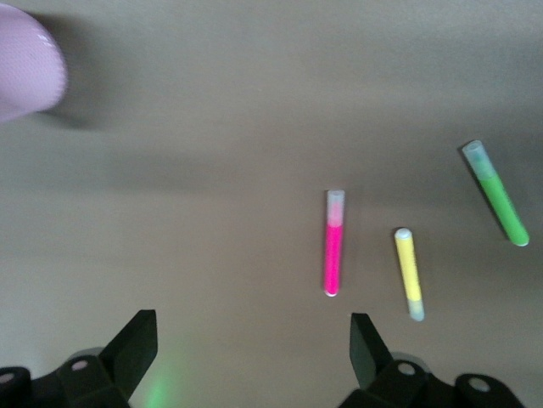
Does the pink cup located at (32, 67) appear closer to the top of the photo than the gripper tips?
yes
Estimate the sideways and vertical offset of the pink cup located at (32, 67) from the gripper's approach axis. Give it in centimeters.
left by 16.8 centimeters / up by 15.8 centimeters
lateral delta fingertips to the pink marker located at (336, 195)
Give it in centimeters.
right by 7.1 centimeters
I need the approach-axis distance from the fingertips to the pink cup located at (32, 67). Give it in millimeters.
around 90 millimeters
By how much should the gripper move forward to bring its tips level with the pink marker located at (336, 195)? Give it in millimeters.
around 160 millimeters
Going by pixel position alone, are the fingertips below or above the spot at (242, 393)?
above
